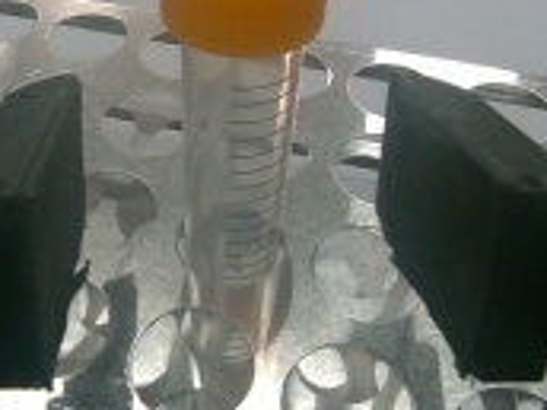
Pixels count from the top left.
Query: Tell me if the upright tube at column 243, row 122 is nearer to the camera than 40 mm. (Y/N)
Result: N
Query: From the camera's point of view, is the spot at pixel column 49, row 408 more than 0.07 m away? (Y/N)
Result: Y
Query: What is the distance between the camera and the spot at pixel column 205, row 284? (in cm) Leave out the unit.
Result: 11
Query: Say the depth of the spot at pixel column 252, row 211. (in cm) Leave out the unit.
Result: 11
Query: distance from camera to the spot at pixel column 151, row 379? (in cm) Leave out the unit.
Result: 10
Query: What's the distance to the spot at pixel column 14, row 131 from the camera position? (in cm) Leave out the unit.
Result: 8
